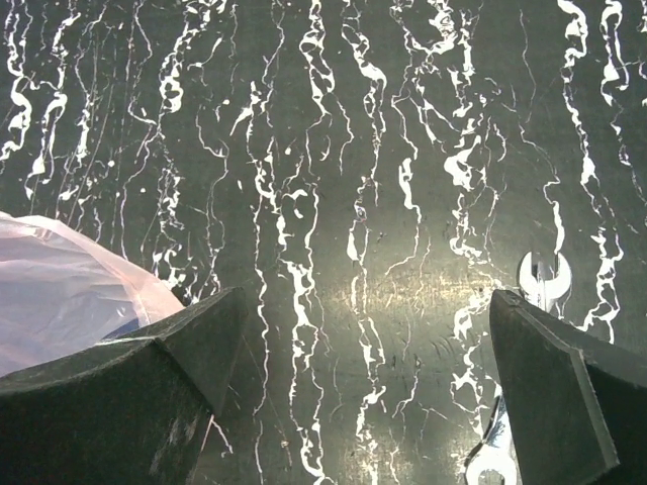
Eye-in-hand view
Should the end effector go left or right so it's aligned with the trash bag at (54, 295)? left
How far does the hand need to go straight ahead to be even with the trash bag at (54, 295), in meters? 0.04
